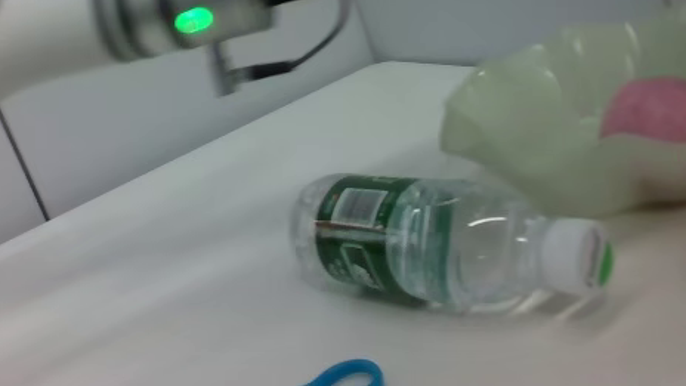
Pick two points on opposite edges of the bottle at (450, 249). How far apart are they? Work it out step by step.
Physical size ≈ 6.1 cm
Endpoints: (439, 305), (464, 180)
Size in the image = √((464 − 439)² + (305 − 180)²) = 127 px
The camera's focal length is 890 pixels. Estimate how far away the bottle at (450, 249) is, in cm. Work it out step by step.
Distance = focal length × physical size ÷ size in the image = 890 × 6.1 ÷ 127 = 42.7 cm
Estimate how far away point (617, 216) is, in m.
0.474
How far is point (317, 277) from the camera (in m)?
0.527
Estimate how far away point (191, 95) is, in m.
0.912
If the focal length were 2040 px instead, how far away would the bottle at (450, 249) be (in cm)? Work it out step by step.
Distance = focal length × physical size ÷ size in the image = 2040 × 6.1 ÷ 127 = 98.0 cm
